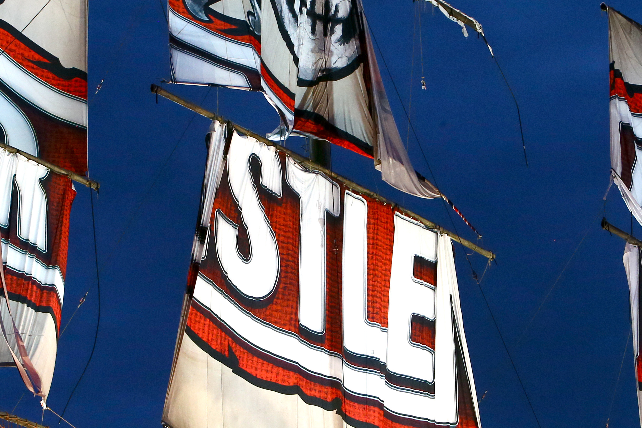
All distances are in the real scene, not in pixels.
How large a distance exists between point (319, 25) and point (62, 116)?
15.8 ft

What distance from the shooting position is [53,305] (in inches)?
922

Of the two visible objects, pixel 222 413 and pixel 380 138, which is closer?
pixel 222 413

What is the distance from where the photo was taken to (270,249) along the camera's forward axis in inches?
939

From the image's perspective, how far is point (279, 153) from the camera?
24608 mm

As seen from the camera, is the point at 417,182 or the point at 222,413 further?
the point at 417,182

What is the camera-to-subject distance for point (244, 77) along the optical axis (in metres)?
24.6

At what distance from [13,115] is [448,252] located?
7.73 meters

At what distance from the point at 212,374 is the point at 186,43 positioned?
17.0 ft

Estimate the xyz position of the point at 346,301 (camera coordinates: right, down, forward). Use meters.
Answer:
(0.41, 1.38, 24.65)

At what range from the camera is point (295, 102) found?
83.4 feet

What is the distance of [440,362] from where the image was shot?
25480mm

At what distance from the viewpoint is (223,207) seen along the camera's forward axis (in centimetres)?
2336

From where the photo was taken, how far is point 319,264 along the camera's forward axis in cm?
2458

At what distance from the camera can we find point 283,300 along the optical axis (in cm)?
2373

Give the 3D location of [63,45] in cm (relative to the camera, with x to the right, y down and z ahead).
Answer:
(-419, -274, 2518)

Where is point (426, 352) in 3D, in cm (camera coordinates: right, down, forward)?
(171, 225, 2533)

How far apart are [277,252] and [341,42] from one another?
185 inches

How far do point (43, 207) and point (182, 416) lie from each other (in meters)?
4.14

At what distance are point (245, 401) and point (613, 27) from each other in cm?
1174
